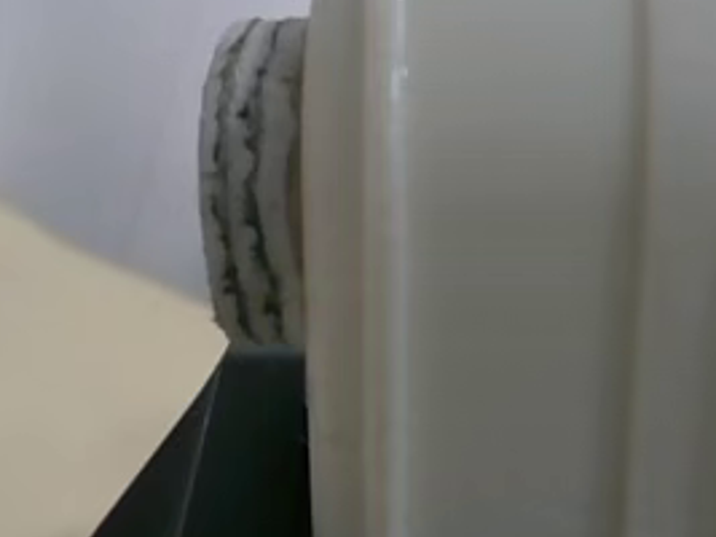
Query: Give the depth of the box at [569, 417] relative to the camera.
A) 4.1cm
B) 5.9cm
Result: B
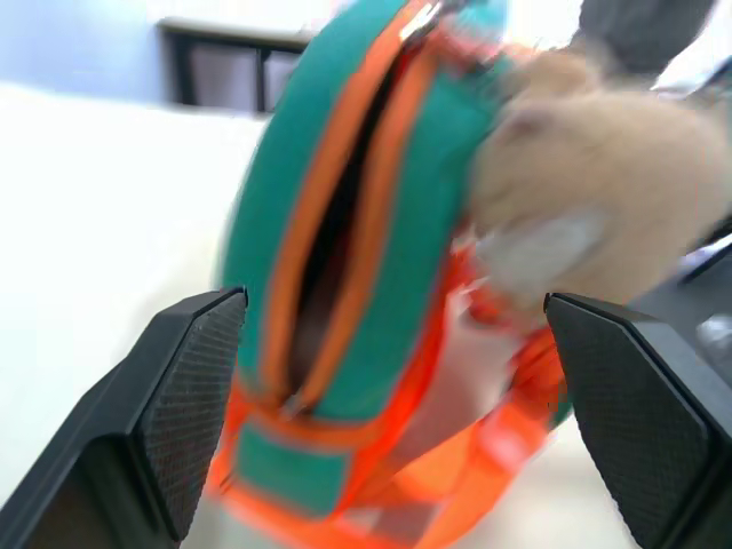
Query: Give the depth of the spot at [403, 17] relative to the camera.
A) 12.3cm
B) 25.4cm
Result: A
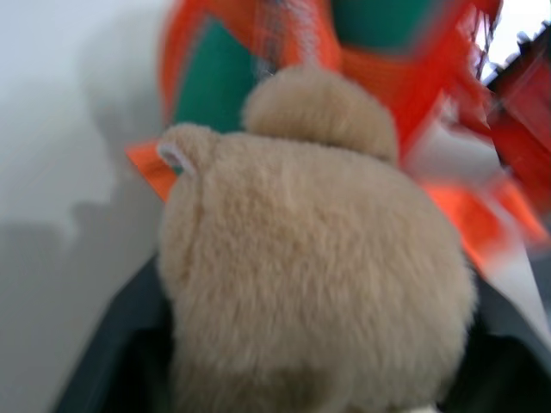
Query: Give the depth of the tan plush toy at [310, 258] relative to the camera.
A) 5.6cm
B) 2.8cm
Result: A
